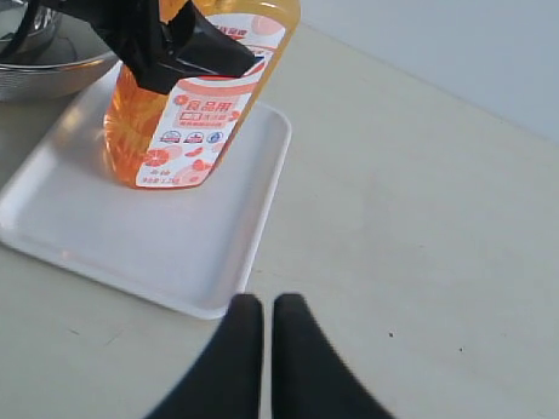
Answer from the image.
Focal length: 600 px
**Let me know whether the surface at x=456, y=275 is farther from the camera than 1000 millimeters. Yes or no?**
No

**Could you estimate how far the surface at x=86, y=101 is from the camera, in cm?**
54.2 centimeters

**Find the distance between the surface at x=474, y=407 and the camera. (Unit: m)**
0.479 meters

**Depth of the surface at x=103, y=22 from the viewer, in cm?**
34.1 centimeters

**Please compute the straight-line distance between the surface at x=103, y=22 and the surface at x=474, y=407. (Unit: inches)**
15.4 inches

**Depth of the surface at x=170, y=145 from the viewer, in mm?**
437 millimeters

